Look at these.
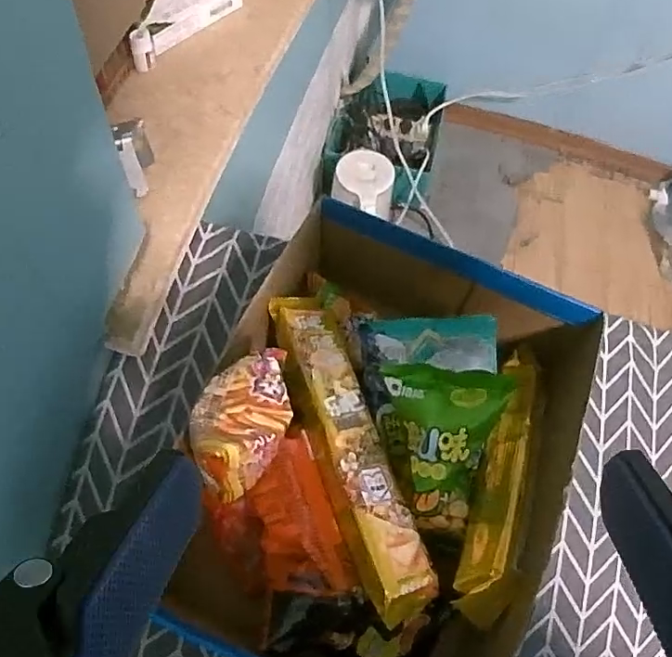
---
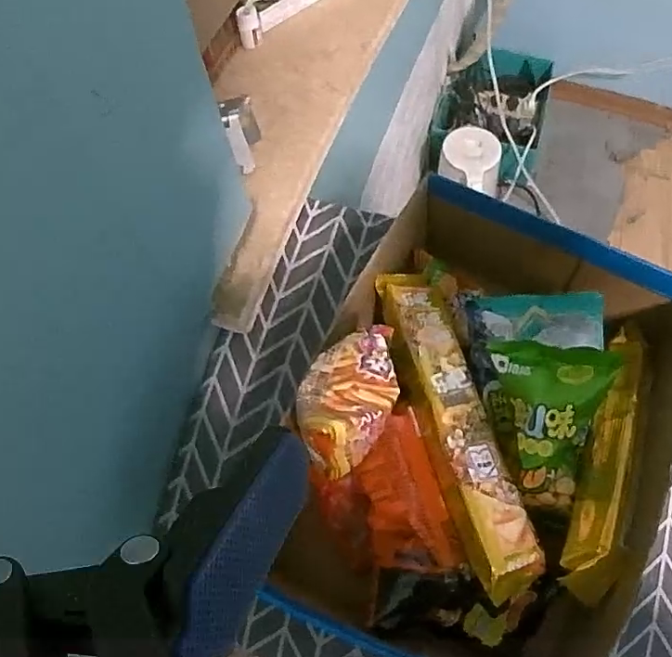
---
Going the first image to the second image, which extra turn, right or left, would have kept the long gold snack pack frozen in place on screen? right
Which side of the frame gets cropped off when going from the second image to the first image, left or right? left
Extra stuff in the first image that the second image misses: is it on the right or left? right
